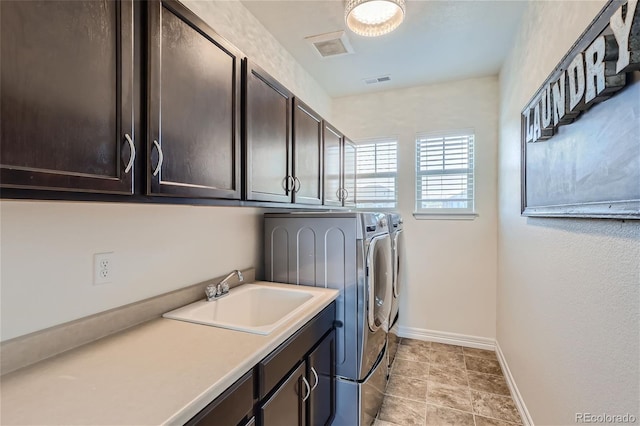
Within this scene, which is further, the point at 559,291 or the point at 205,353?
the point at 559,291

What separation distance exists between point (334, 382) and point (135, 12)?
1.97m

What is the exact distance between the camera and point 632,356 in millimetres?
875

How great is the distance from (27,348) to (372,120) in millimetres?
3338

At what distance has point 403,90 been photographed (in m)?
3.29

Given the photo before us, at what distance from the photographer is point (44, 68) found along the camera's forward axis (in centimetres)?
68

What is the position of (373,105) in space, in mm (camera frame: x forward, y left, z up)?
(3428, -636, 1279)

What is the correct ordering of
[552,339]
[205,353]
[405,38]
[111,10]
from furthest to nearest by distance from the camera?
[405,38] > [552,339] > [205,353] > [111,10]

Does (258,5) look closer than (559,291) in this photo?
No

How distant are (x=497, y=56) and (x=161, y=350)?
3.30 meters

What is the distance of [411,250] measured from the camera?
10.6 feet

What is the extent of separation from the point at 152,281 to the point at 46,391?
58 cm

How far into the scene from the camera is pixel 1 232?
874 mm

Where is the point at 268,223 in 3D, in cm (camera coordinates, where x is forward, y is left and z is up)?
(209, 37, -8)

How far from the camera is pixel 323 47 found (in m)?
2.47

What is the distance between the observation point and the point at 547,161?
59.4 inches

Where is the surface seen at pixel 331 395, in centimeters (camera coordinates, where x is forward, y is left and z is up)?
(172, -7, -109)

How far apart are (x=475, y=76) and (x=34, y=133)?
11.4 feet

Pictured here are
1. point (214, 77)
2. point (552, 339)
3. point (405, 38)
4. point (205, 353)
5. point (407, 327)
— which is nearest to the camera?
point (205, 353)

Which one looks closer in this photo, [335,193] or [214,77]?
[214,77]

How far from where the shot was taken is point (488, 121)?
299 centimetres

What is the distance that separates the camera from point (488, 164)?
2.99 meters

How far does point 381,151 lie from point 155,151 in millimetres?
2836
